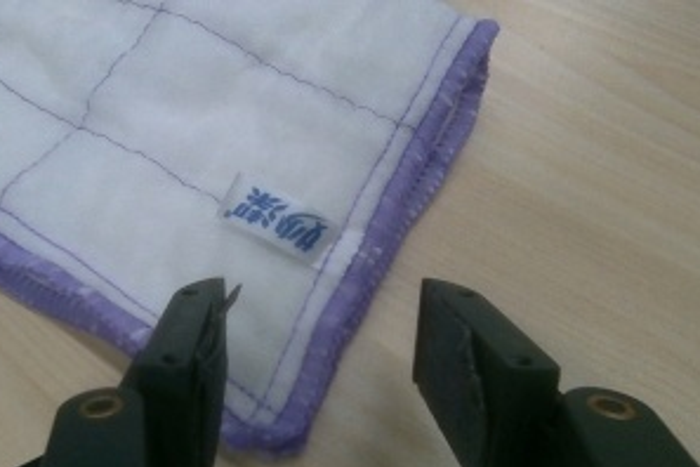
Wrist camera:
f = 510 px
- With sorted(objs, key=lambda o: o.x), would the towel seen at (121,147) appear after or before a detection at the image's centre column?
= before
- Which way should the towel seen at (121,147) slide to get closer to the centre of the photo, right or left?
= right
